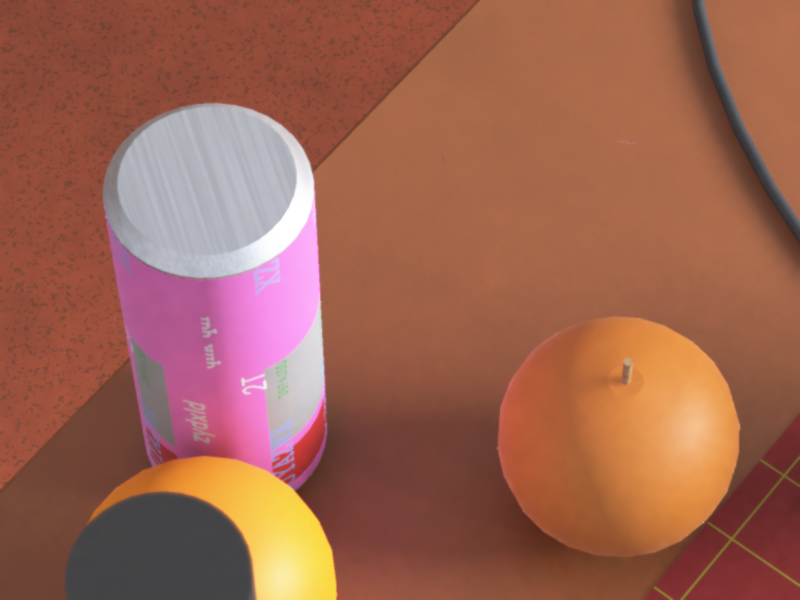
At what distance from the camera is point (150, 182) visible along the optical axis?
2.189 feet

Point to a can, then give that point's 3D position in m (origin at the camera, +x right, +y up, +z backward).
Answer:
(220, 288), at (-0.044, 0.003, -0.661)

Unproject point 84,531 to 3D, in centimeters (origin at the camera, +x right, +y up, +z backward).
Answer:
(-5.1, -3.7, -42.9)

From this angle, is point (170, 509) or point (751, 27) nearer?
point (170, 509)

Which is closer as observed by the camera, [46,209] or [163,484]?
[163,484]

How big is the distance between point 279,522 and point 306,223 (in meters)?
0.084

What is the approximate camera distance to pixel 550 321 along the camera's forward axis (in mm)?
802

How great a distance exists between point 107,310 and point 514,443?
3.905ft

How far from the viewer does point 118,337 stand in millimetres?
1883

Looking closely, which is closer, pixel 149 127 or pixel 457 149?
pixel 149 127

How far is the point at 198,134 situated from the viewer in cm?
67.5

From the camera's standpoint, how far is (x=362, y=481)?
0.774 meters

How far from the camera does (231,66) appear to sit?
2008 millimetres

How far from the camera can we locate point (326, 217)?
2.697ft

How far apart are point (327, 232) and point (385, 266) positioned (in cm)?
2.2

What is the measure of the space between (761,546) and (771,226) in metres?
0.110

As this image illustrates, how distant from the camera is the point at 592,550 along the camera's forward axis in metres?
0.735

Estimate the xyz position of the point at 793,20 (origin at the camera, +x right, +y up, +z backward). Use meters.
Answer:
(0.127, 0.090, -0.862)
